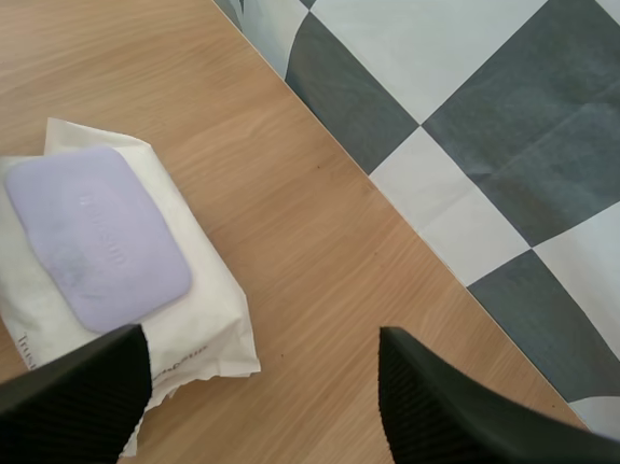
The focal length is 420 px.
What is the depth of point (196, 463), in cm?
27.8
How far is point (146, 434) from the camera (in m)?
0.27
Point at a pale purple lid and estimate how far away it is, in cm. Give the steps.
Position in the image: (96, 228)
Edge pixels: (55, 155), (142, 315)
Size in the image = sqrt((142 - 55)**2 + (315 - 155)**2) = 182 px
Actual size ~ 11.1 cm
Distance from the camera = focal length * actual size / size in the image = 420 * 11.1 / 182 = 25.6 cm
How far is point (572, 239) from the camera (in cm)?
35.9
